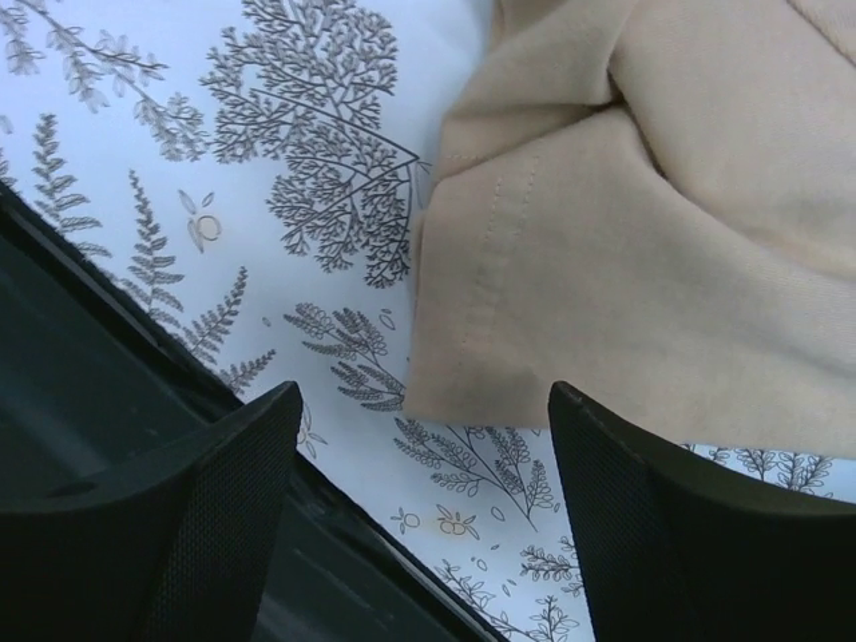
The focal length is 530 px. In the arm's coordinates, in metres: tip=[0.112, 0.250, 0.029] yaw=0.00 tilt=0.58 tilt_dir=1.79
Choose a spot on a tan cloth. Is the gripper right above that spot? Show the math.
Tan cloth: pixel (637, 228)
Going straight down, the gripper lands at: (431, 372)
Gap right in the image ≈ 0.057 m
Gap up in the image ≈ 0.046 m
Image right, in the arm's axes = (cos(yaw), sin(yaw)) = (cos(0.00), sin(0.00)) = (1.000, 0.000)
Image up, in the arm's axes = (-sin(yaw), cos(yaw)) = (0.000, 1.000)
Move = gap right × image right + gap up × image up = 0.057 × (1.000, 0.000) + 0.046 × (0.000, 1.000) = (0.057, 0.046) m
Target = tip + move = (0.112, 0.250) + (0.057, 0.046) = (0.169, 0.296) m
Distance to move = √(0.057² + 0.046²) = 0.073 m
Lined up (within 0.02 m)? 0.073 ≥ 0.02, so no
